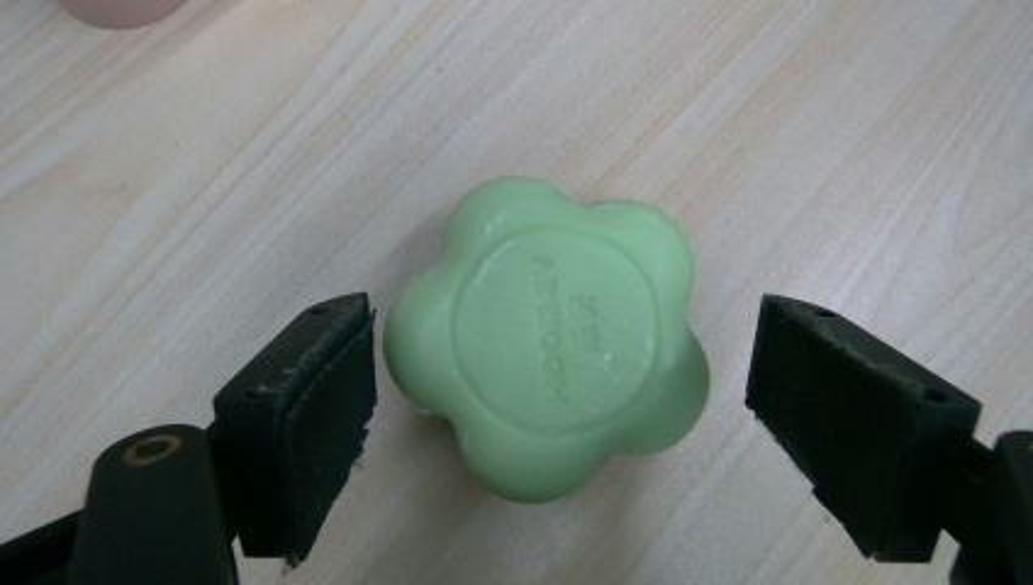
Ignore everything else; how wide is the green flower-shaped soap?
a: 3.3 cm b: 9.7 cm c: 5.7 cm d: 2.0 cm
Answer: c: 5.7 cm
